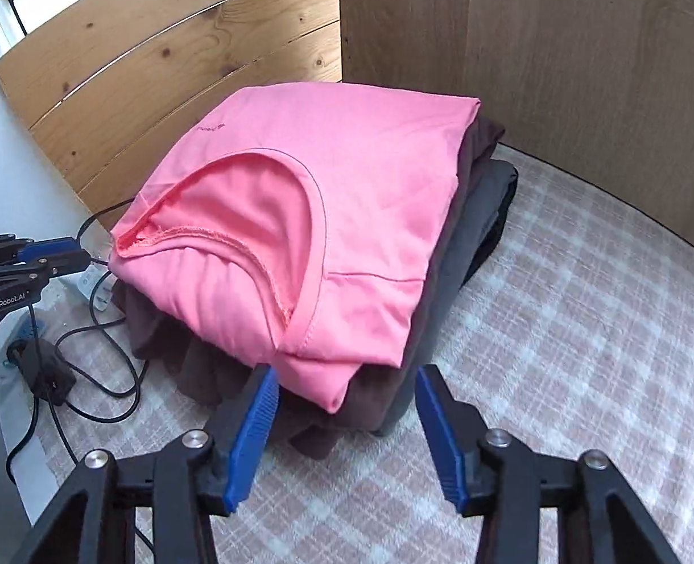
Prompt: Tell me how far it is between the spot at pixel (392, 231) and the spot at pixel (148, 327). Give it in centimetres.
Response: around 17.1 cm

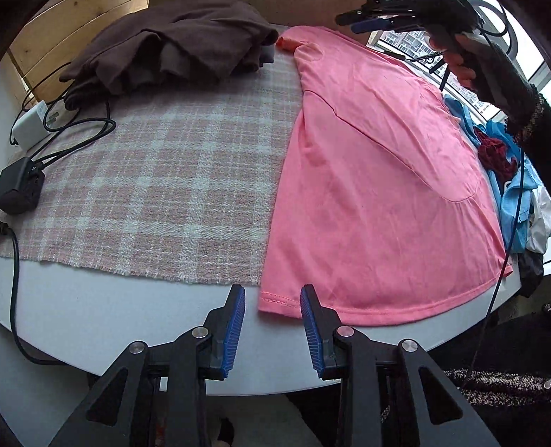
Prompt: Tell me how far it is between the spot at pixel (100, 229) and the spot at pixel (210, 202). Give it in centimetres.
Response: around 8.5 cm

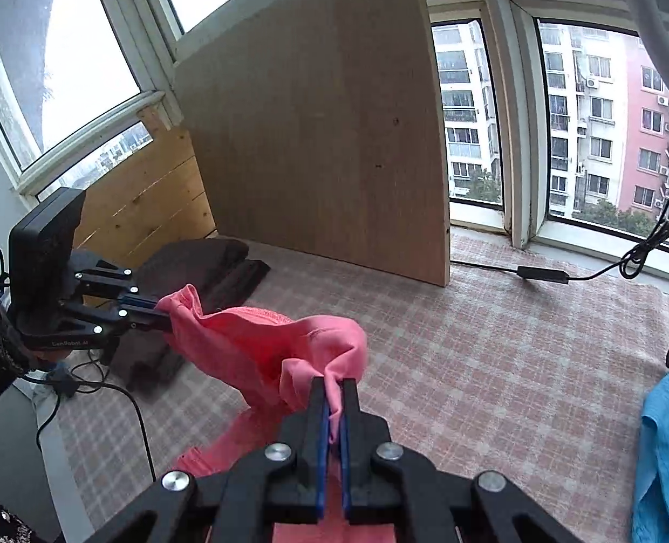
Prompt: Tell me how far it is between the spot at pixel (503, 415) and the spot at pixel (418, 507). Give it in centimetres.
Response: around 27.5 cm

